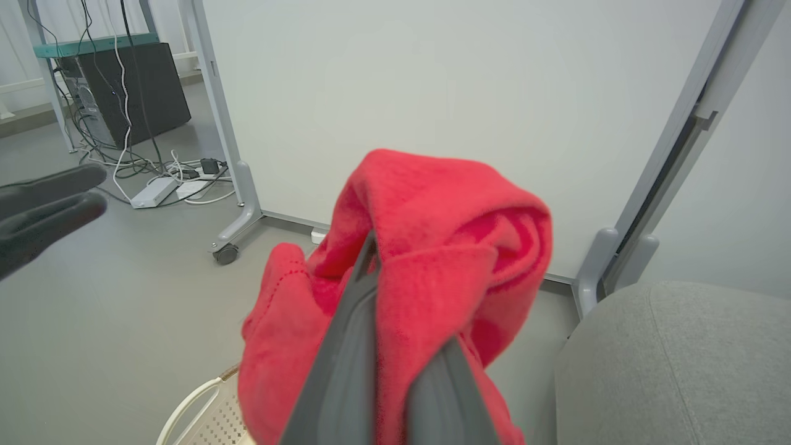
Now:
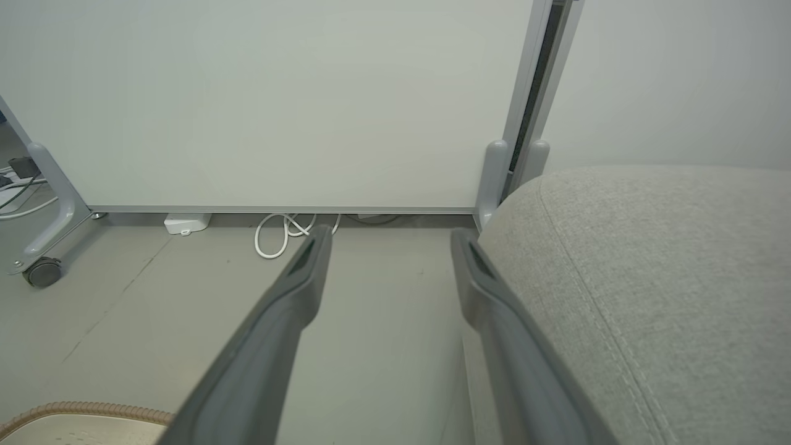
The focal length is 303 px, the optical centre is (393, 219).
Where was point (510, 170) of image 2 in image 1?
[616, 253]
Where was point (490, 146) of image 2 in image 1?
[602, 231]
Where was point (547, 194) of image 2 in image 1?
[655, 302]
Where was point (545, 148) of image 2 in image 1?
[654, 243]
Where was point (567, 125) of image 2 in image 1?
[680, 226]
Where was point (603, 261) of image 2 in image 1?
[691, 365]
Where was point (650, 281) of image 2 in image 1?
[722, 387]
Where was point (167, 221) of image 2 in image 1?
[313, 233]
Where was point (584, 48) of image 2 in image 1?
[707, 167]
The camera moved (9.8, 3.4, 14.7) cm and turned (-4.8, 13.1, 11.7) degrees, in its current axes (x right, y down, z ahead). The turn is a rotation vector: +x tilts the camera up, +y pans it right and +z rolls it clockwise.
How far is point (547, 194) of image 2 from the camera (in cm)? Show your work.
Match in image 1: (655, 302)
Lens distortion: too large to triangulate
Estimated depth ≈ 28.1 cm
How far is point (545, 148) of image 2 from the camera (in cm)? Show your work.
Match in image 1: (654, 243)
Lens distortion: too large to triangulate
Estimated depth ≈ 58.7 cm
